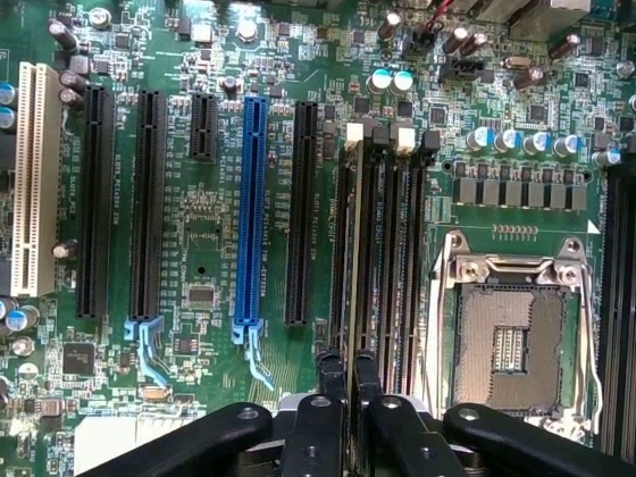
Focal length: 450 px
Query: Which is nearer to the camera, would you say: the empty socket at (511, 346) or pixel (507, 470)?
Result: Pixel (507, 470).
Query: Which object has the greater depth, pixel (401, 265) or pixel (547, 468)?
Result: Pixel (401, 265).
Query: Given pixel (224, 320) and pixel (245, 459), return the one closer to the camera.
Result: Pixel (245, 459).
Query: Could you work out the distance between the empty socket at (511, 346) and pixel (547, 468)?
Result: 0.121 metres.
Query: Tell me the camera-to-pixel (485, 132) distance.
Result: 0.189 metres.
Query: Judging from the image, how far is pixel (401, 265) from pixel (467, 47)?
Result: 0.096 metres.
